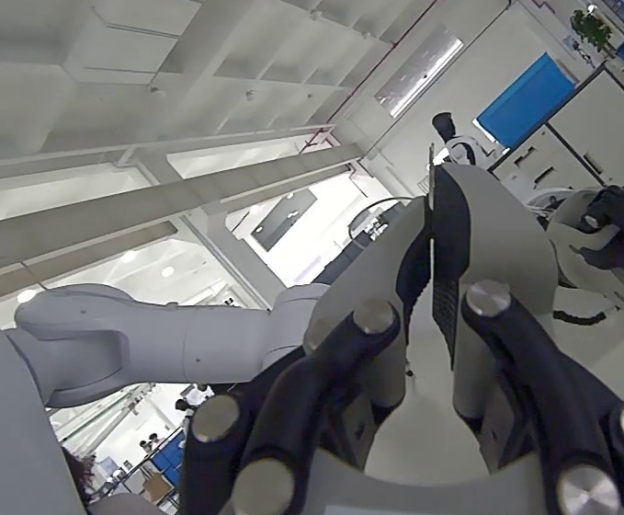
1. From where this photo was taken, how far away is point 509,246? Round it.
Approximately 9 cm.
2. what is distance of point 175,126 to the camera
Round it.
Approximately 460 cm.
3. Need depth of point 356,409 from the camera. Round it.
Approximately 9 cm.
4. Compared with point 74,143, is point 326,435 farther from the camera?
No.
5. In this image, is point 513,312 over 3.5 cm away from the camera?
Yes.
